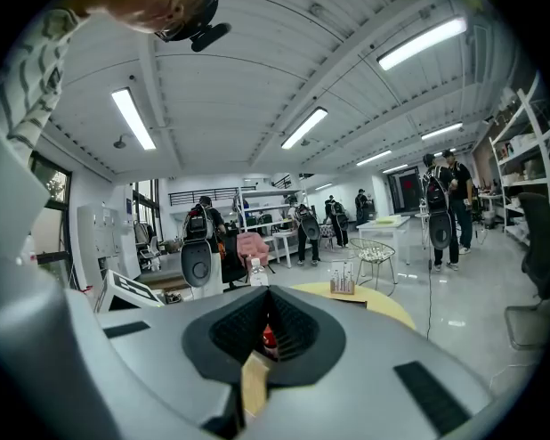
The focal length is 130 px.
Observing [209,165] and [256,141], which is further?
[209,165]

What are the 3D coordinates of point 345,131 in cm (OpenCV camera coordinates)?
(168.4, -210.2, 267.6)

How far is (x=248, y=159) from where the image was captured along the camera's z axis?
357.0cm

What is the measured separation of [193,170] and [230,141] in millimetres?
1291

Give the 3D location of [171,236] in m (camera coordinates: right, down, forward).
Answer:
(-5.256, 0.828, 5.814)

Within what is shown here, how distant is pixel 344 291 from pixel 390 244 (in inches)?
59.71

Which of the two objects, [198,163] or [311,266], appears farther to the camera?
[198,163]

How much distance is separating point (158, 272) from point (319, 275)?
3.81 metres

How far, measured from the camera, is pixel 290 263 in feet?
9.80

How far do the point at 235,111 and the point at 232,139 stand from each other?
2.558ft

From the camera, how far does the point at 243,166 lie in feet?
11.86

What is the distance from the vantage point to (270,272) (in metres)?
2.59

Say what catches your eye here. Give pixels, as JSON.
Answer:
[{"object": "red cap", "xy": [269, 338]}]

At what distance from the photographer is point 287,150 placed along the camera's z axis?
11.245ft

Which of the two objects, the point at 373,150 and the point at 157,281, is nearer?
the point at 157,281

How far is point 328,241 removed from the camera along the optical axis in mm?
3816

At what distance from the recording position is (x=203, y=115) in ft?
5.45

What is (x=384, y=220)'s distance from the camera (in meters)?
1.63
